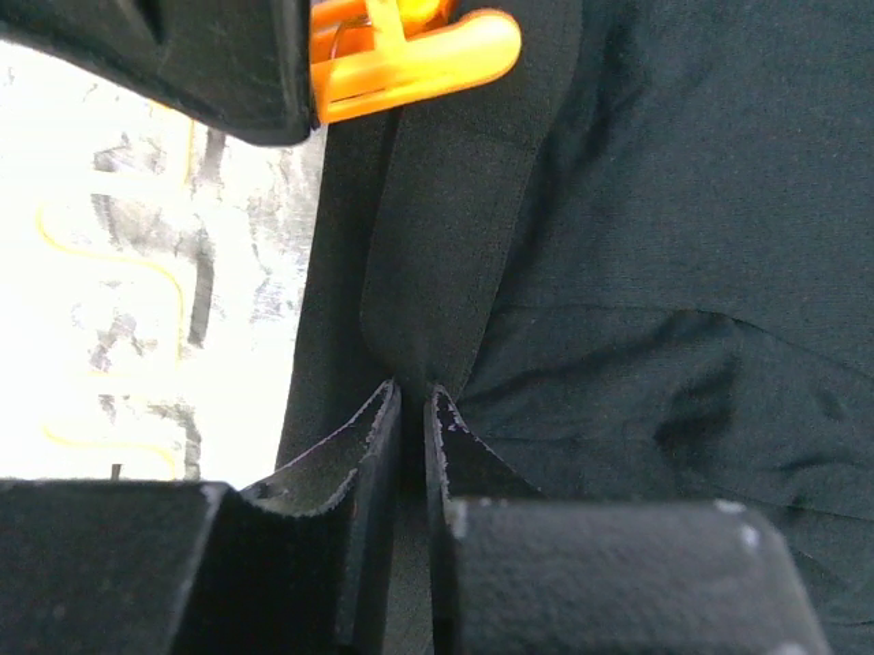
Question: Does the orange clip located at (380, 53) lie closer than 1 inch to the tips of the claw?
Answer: no

